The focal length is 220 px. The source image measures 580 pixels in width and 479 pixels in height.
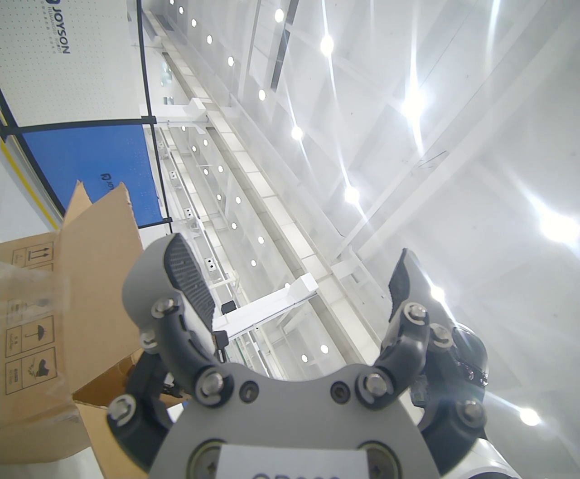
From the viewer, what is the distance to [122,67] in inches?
63.96

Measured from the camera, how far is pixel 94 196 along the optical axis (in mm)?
2249

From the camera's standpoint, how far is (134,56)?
63.44 inches

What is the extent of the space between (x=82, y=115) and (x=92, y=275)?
245.2cm

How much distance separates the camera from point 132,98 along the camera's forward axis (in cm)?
181.4

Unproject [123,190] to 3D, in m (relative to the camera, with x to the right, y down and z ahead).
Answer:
(-0.231, -0.065, 0.280)

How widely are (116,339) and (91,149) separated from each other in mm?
2623

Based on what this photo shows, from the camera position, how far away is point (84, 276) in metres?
0.239

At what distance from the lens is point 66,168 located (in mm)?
1929

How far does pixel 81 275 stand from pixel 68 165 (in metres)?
2.656

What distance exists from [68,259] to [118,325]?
0.465 ft

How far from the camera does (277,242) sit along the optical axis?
5322 millimetres

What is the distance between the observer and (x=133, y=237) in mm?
245

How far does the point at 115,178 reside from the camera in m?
2.205

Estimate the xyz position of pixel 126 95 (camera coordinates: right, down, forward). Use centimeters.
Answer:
(-147.8, -125.3, 177.7)

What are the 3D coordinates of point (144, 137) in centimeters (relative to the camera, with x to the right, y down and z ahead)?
(-147.4, -98.7, 203.5)

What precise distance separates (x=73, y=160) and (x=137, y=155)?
551 mm

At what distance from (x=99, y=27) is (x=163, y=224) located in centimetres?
217.5
